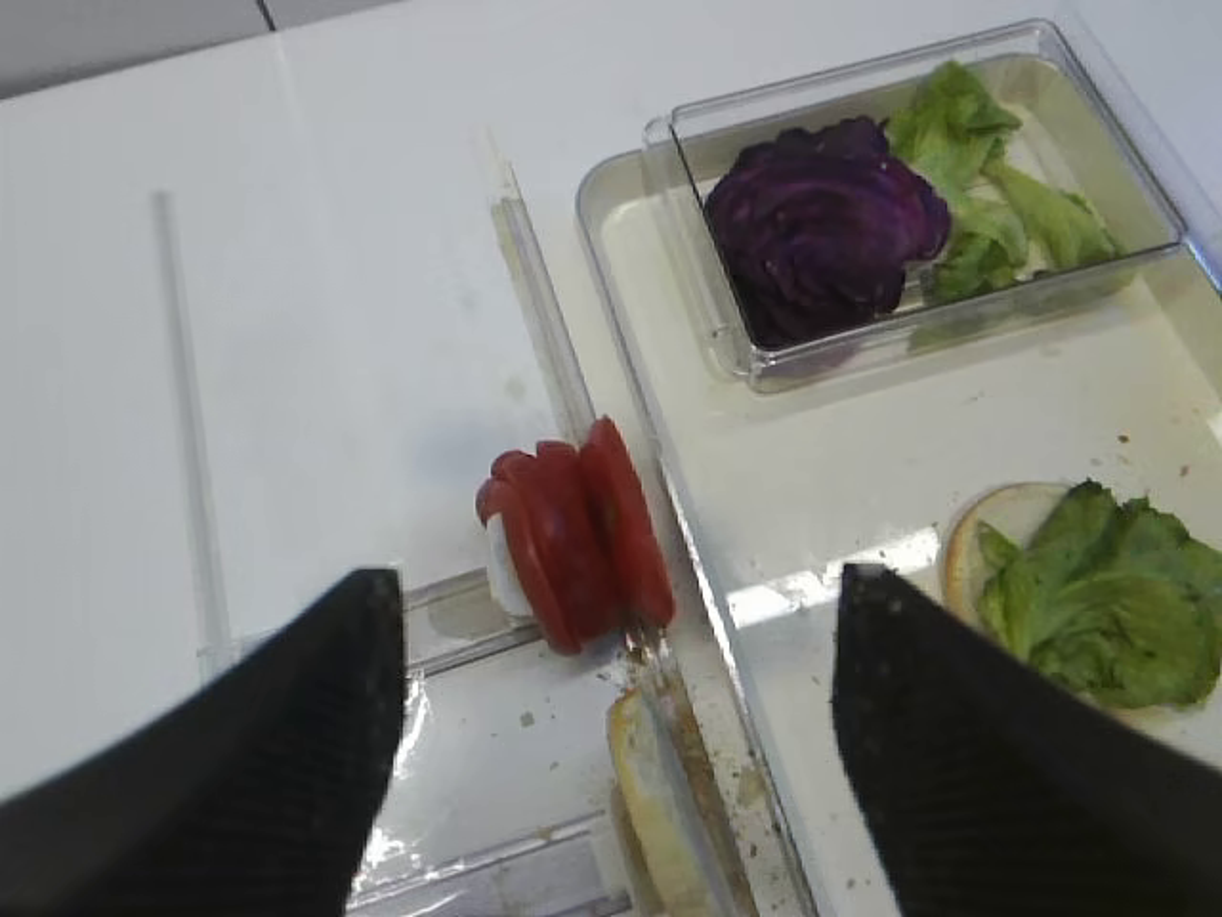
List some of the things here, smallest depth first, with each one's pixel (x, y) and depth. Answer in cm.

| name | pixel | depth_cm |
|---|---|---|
| bread bun slice | [673, 841] | 26.7 |
| red tomato slice | [615, 495] | 34.0 |
| green lettuce leaf | [1119, 606] | 34.2 |
| red tomato slice | [495, 495] | 35.3 |
| clear plastic container | [501, 784] | 35.8 |
| bread bun slice | [1016, 511] | 37.4 |
| white plastic tray | [772, 493] | 39.7 |
| purple cabbage | [814, 234] | 41.0 |
| green lettuce leaf | [988, 245] | 42.5 |
| green lettuce leaf | [1064, 224] | 42.6 |
| clear plastic container | [1070, 138] | 45.0 |
| green lettuce leaf | [951, 127] | 45.0 |

